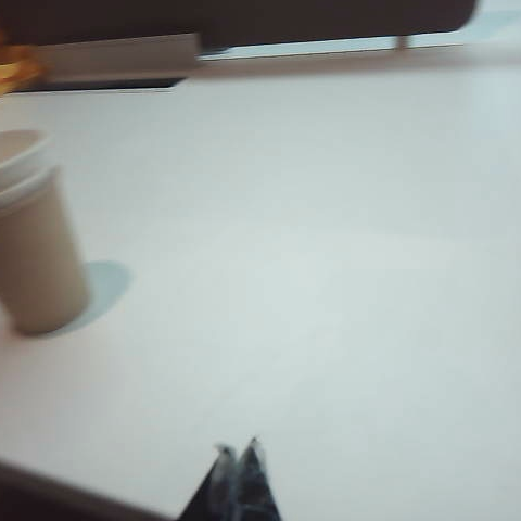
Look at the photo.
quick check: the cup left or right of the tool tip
left
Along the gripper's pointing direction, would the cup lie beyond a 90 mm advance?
yep
